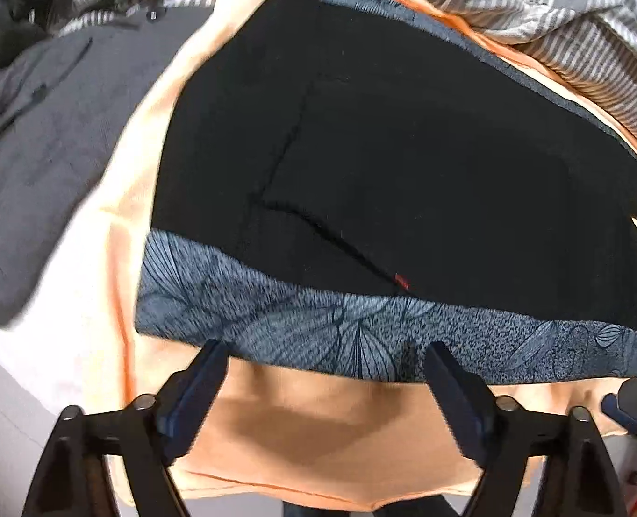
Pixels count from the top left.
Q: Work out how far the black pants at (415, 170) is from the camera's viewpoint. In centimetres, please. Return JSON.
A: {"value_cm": 14.4}
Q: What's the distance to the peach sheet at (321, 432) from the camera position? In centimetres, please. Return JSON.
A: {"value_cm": 13.8}
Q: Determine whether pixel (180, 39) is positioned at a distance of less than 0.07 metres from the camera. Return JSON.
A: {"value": false}
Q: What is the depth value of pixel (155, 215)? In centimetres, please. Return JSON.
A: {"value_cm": 12.6}
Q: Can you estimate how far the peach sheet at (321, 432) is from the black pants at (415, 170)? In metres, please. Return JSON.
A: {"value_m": 0.152}
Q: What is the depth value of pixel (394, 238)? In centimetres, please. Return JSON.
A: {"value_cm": 13.4}
